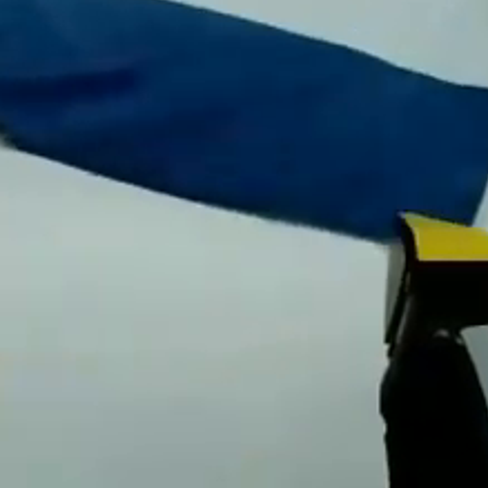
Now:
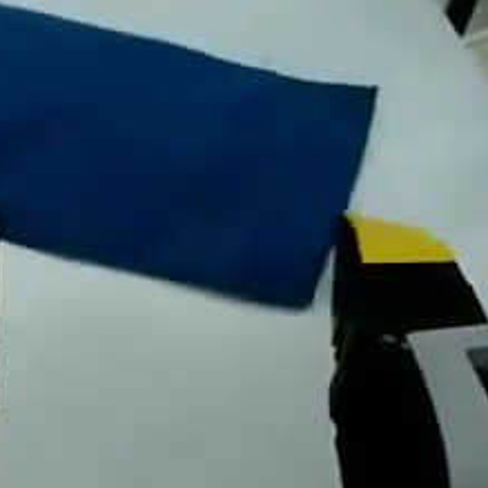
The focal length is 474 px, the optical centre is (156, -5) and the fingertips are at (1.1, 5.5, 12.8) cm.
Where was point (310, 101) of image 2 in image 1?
[457, 99]
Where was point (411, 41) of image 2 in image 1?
out of view
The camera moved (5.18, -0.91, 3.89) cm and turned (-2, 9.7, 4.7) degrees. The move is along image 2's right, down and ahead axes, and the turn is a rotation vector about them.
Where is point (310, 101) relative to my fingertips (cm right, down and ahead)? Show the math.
Same point in image 1: (457, 99)
Lens distortion: too large to triangulate
Depth ≈ 17.3 cm
Right of the camera ≈ 5.9 cm
Down from the camera ≈ 4.1 cm
Offset = (right, down, depth) - fingertips = (5.9, 4.1, 17.3) - (1.1, 5.5, 12.8) = (4.8, -1.4, 4.5) cm
If I closed now, would that point be between the fingertips? no
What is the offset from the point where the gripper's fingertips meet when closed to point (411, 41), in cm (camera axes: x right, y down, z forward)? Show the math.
Same point in image 1: out of view, so can't triangulate
Depth ≈ 18.4 cm
Right of the camera ≈ 11.0 cm
Down from the camera ≈ 2.0 cm
Offset = (right, down, depth) - fingertips = (11.0, 2.0, 18.4) - (1.1, 5.5, 12.8) = (9.9, -3.5, 5.6) cm
If I closed now, would that point be between the fingertips? no
